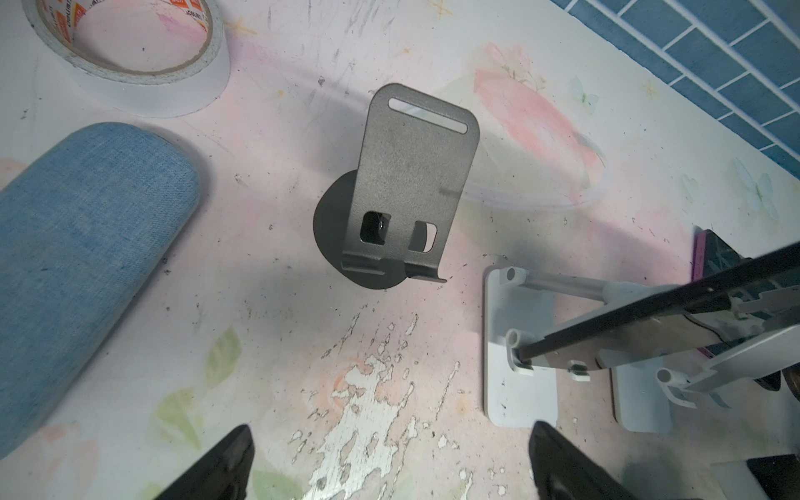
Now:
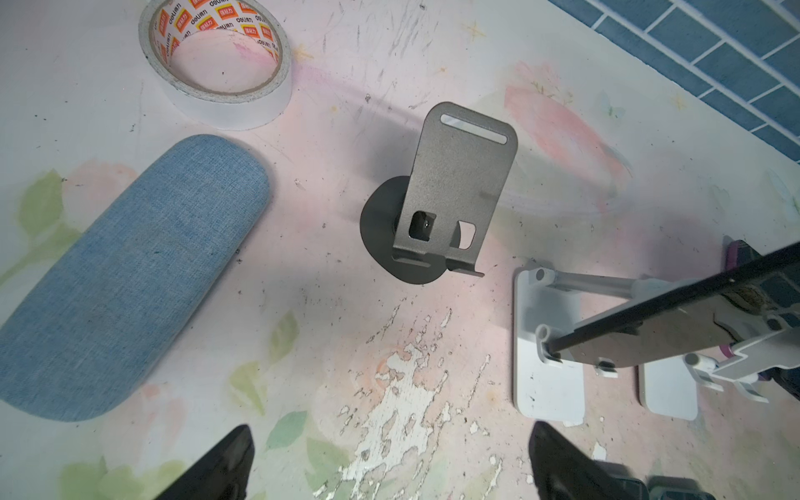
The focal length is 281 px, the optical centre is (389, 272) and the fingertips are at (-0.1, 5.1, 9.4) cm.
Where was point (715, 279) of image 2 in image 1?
[692, 286]
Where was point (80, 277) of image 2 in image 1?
out of view
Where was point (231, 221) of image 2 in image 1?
[147, 227]
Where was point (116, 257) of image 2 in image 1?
out of view
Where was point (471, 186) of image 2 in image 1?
[429, 182]
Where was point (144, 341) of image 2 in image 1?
[31, 379]
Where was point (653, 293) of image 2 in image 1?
[626, 298]
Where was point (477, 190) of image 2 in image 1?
[436, 186]
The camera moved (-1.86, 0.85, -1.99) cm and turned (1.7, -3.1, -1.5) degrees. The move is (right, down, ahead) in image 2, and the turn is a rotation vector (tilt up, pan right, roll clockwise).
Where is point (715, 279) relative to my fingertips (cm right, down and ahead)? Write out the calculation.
Match in image 1: (692, 286)
Lens distortion: small
With the camera's turn undone = (692, 286) rotated by (-1.7, 3.1, 1.5) degrees = (727, 304)
Shift in y = 304 - 279 = 25 px
Pixels from centre = 304 - 272 = 32 px
Depth = (focal length * move down - pixels from centre * move ahead) / shift = (281 * 0.85 - 32 * (-1.99)) / 25 = (238.85 - (-63.68)) / 25 = 302.53 / 25 = 12.1 cm
Right of the camera = (x - centre x) * depth / focal length = (715 - 389) * 12.1 / 281 = 14.0 cm
Down from the camera = (y - centre y) * depth / focal length = (279 - 272) * 12.1 / 281 = 0.3 cm
Offset = (right, down, depth) - fingertips = (14.0, 0.3, 12.1) - (-0.1, 5.1, 9.4) = (14.1, -4.8, 2.7) cm
Would closing now pinch that exact spot? no
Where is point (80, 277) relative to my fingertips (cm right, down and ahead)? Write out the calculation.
Match in image 1: out of view, so can't triangulate
Depth by eye ≈ 13.6 cm
Right of the camera = (x - centre x) * depth / focal length = (80 - 389) * 13.6 / 281 = -15.0 cm
Down from the camera = (y - centre y) * depth / focal length = (277 - 272) * 13.6 / 281 = 0.2 cm
Offset = (right, down, depth) - fingertips = (-15.0, 0.2, 13.6) - (-0.1, 5.1, 9.4) = (-14.9, -4.9, 4.2) cm
Would closing now pinch that exact spot? no
